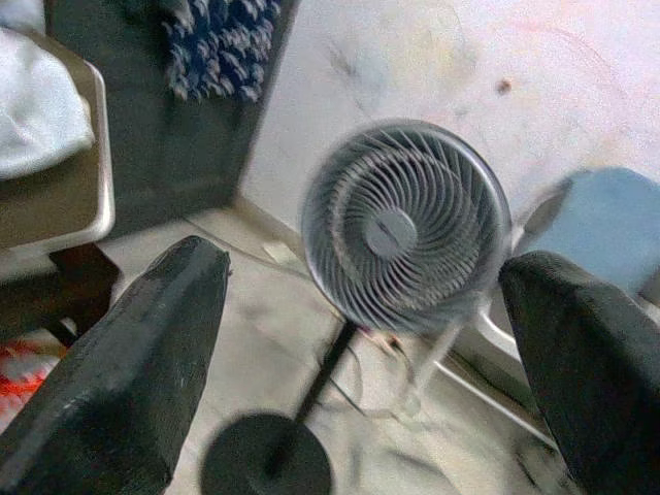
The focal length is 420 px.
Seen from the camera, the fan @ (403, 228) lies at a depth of 0.512 meters.
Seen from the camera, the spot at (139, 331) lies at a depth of 0.062 meters.
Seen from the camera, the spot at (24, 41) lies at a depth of 0.410 meters.
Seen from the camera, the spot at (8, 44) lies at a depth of 0.388 meters.
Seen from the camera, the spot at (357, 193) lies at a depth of 0.534 meters.
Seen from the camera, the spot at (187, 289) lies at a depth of 0.073 meters.
